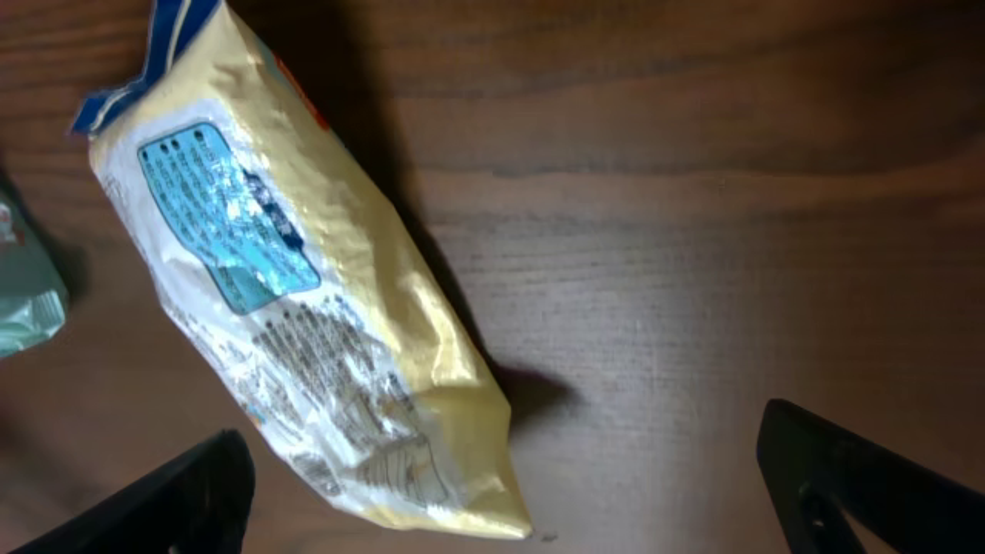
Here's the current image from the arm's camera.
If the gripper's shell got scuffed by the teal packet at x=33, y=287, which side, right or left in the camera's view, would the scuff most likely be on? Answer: left
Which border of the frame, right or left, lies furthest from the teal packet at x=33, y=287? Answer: right
